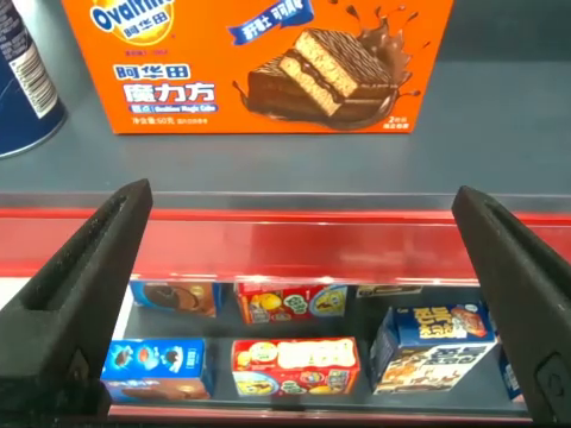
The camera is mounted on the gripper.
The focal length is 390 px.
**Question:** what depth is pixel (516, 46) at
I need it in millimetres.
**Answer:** 294 mm

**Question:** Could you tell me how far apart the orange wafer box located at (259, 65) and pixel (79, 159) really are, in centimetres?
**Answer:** 11.2 cm

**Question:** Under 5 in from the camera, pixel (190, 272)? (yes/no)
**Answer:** no

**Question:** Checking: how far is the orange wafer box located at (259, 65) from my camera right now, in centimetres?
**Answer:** 20.1 cm

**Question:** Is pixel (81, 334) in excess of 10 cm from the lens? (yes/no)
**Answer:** no

